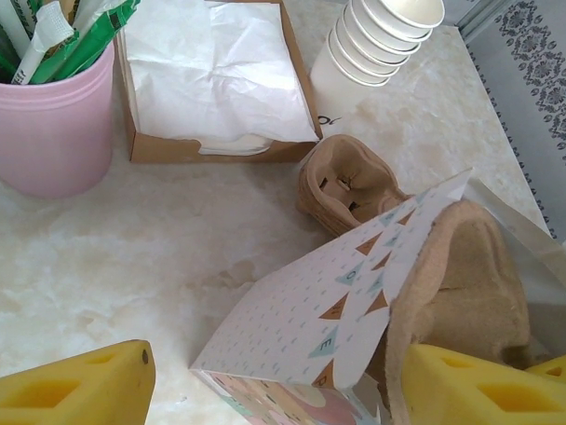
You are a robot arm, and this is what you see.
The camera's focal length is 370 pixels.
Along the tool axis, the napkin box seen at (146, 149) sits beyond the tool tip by 284 mm.
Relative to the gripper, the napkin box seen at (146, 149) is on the left.
